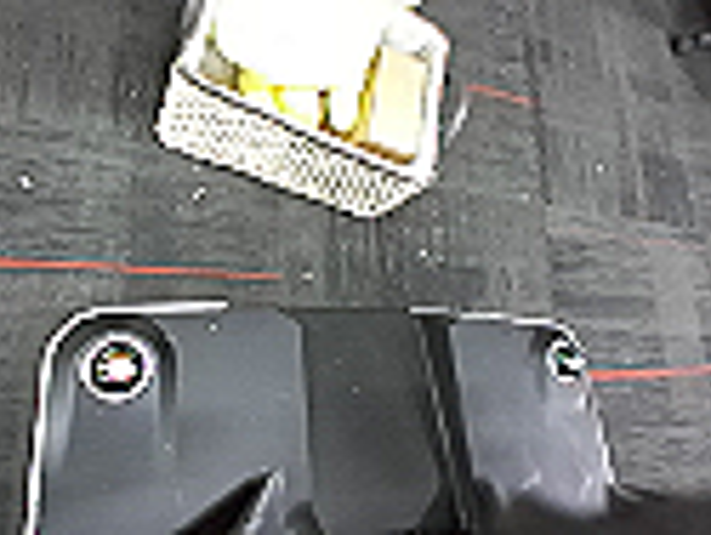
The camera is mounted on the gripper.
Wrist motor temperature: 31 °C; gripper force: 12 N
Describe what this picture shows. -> A light-coloured basket with a few things in it sits on a dark grey carpet with thin red lines, with a dark gripper-like device in the foreground.
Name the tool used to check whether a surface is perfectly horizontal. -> A spirit level
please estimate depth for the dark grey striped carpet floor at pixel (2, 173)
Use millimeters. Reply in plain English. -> The dark grey striped carpet floor at pixel (2, 173) lies at roughly 653 mm from the camera.
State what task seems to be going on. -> Possibly approaching a basket on the floor
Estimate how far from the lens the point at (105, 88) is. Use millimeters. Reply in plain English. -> The camera's distance to the point at (105, 88) comes out to 740 mm.
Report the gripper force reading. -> The gripper force is 12 N.
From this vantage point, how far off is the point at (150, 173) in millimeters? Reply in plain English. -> The depth of the point at (150, 173) is 749 mm.
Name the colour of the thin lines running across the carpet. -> Red
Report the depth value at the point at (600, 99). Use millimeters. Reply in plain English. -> The depth at the point at (600, 99) is 1356 mm.
